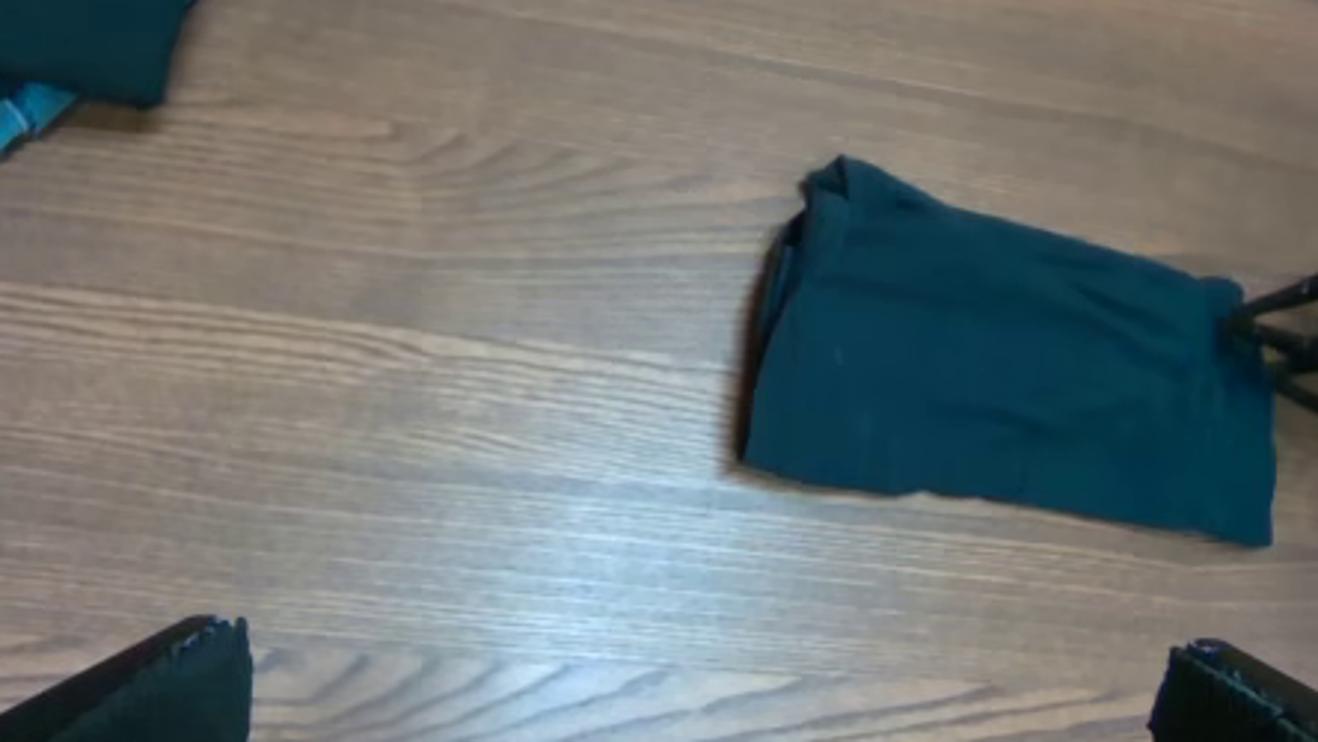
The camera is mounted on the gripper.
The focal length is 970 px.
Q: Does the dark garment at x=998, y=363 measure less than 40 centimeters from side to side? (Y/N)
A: Y
